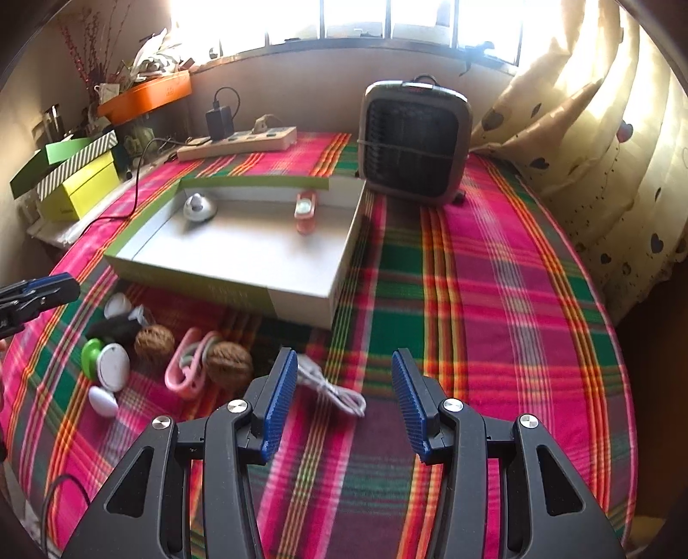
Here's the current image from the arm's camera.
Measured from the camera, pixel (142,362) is six inches away.
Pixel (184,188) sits eleven inches from the camera.
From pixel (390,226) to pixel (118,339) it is ten inches.
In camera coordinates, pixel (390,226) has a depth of ten inches.
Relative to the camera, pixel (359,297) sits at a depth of eight inches.
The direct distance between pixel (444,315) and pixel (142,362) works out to nine inches.
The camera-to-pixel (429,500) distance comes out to four inches.
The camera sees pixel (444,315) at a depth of seven inches.
